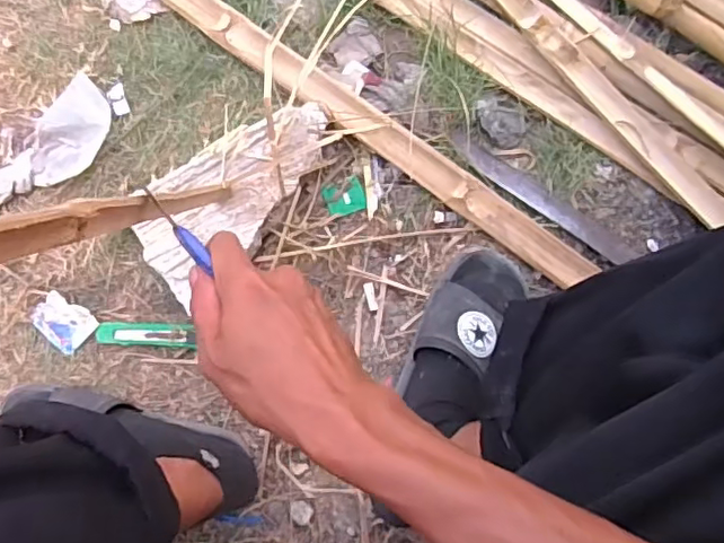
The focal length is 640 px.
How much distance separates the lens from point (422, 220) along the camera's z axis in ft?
2.253

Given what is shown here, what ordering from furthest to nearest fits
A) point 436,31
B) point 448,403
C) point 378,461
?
1. point 436,31
2. point 448,403
3. point 378,461

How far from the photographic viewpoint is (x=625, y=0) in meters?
0.684

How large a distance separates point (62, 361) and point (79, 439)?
0.836 feet

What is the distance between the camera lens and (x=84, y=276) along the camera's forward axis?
679 mm

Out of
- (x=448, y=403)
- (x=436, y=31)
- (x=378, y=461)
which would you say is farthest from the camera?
(x=436, y=31)

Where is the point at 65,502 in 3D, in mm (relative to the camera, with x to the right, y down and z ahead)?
(-178, 137, 401)

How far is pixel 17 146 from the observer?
2.257 ft

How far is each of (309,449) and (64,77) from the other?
566mm

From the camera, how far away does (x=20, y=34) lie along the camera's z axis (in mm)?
694

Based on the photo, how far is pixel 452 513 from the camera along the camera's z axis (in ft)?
0.966

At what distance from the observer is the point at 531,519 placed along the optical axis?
291mm

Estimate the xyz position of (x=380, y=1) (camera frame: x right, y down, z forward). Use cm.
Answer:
(2.1, -29.9, 68.2)

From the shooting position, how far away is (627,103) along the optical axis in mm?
668

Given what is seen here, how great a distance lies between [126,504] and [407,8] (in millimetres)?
534

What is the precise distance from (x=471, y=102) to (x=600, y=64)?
140 mm

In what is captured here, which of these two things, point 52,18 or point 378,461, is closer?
point 378,461

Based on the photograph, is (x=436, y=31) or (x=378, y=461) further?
(x=436, y=31)

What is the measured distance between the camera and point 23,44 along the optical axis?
0.692 metres

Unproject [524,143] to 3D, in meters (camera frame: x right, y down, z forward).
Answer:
(0.176, -0.140, 0.689)

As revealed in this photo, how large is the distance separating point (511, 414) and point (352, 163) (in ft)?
1.080

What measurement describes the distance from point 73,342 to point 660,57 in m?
0.694

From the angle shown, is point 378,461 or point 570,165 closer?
point 378,461
